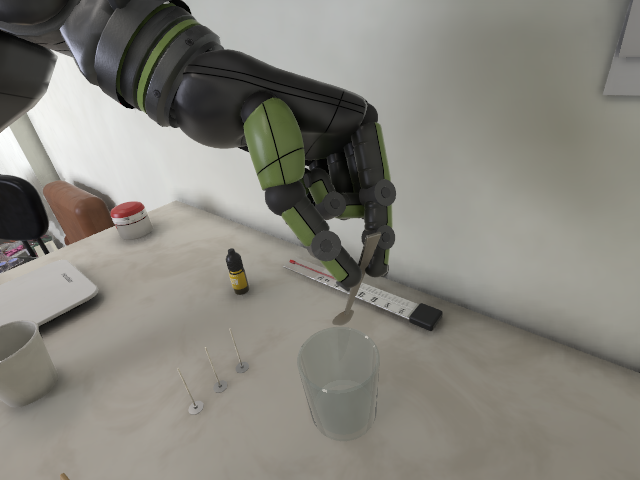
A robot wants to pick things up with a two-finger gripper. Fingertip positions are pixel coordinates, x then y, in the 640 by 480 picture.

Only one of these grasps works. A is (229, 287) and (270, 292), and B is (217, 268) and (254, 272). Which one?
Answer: B

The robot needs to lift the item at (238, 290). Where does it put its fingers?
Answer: [[223, 272], [248, 267]]

